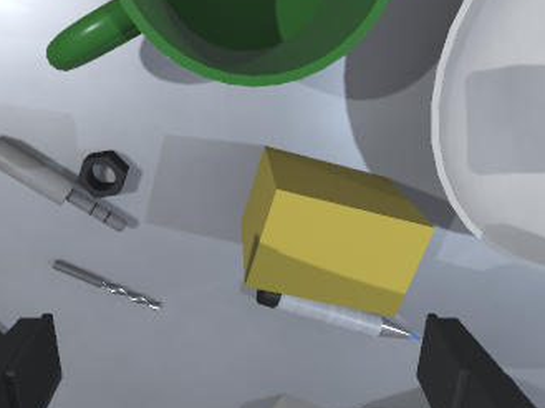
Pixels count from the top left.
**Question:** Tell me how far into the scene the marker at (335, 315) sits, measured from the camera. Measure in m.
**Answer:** about 0.241m

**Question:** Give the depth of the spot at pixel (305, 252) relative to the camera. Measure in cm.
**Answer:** about 17.5cm

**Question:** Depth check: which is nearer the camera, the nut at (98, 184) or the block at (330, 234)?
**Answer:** the block

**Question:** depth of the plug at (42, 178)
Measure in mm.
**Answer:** about 194mm

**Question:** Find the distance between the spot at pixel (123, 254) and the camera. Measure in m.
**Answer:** about 0.228m

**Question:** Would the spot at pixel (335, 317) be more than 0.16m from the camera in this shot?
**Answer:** yes

